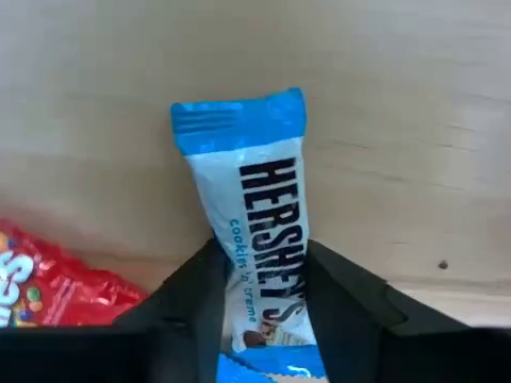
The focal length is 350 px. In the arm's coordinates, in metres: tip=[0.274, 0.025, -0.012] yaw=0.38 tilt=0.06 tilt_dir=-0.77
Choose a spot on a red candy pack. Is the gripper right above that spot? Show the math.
Red candy pack: pixel (12, 282)
Going straight down, the gripper lands at: (266, 254)
Gap right in the picture: about -0.079 m
Gap up in the picture: about -0.005 m
Picture right, in the arm's axes = (cos(yaw), sin(yaw)) = (cos(0.38), sin(0.38)) = (0.929, 0.371)
Picture up, in the arm's axes = (-sin(yaw), cos(yaw)) = (-0.371, 0.929)
Move = gap right * picture right + gap up * picture up = -0.079 * (0.929, 0.371) + (-0.005) * (-0.371, 0.929) = (-0.072, -0.034) m
Goal = tip + move = (0.274, 0.025) + (-0.072, -0.034) = (0.202, -0.009) m
Distance to move = sqrt((-0.072)^2 + (-0.034)^2) = 0.080 m
Lined up (within 0.02 m)? 0.080 >= 0.02, so no
